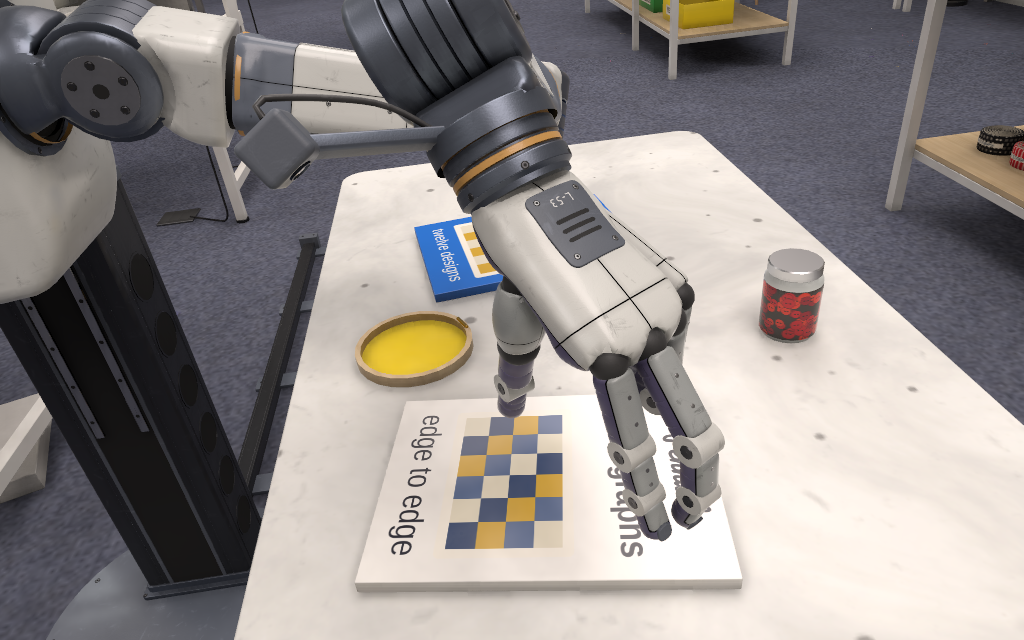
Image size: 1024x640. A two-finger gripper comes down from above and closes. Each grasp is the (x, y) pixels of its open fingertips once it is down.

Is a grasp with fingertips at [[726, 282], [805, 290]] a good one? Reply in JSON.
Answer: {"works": false, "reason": "finger_hits_object"}

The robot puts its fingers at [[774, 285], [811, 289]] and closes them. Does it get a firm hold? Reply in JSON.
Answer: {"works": false, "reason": "too_narrow"}

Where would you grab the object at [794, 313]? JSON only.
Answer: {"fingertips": [[752, 283], [833, 292]]}

